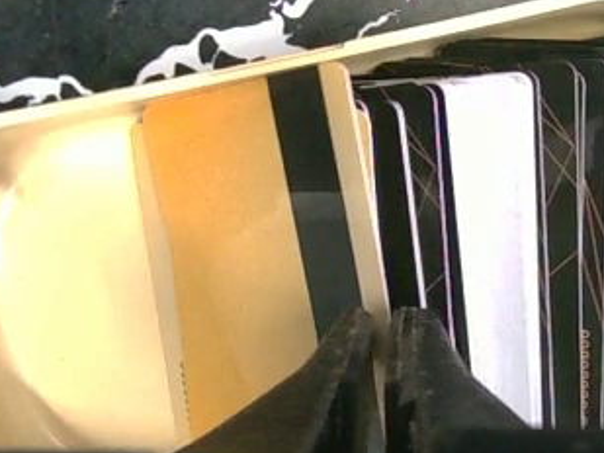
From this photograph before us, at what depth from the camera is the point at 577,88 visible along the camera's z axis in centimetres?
14.4

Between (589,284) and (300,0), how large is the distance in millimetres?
92

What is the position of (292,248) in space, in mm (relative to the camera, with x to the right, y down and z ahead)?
(-2, 5, 156)

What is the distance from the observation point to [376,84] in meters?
0.15

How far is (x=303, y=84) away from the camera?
0.15 m

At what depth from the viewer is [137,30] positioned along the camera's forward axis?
0.19 meters

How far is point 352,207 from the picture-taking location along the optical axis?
0.15 metres

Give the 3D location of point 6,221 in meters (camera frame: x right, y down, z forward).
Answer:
(-0.068, -0.001, 0.193)

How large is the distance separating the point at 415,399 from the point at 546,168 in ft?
0.23

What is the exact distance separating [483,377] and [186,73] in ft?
0.32

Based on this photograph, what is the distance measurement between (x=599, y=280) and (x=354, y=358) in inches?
2.60

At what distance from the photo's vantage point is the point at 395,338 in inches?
5.32

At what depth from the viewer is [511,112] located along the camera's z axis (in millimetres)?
145

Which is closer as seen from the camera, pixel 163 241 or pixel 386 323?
pixel 386 323

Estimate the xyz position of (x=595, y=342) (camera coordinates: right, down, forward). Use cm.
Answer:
(6.2, 2.5, 15.6)

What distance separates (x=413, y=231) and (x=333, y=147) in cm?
2.2

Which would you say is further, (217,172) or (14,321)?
(14,321)

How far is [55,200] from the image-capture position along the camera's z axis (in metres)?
0.19

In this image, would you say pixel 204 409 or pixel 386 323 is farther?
pixel 204 409

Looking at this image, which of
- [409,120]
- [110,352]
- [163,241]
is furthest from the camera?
[110,352]

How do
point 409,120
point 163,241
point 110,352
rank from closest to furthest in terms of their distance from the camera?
point 409,120, point 163,241, point 110,352

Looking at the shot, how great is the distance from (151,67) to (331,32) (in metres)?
0.04

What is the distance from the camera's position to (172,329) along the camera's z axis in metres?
0.18
